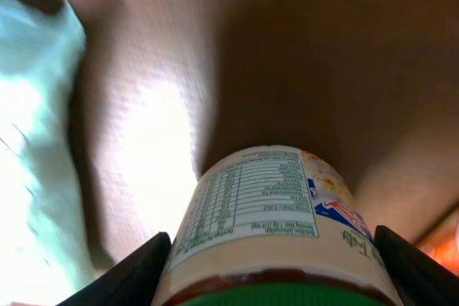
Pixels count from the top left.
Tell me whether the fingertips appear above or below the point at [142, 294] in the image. In the image, the fingertips are above the point at [142, 294].
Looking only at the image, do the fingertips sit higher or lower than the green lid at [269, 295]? The fingertips are higher in the image.
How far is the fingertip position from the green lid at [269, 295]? The fingertips are 40mm from the green lid at [269, 295].
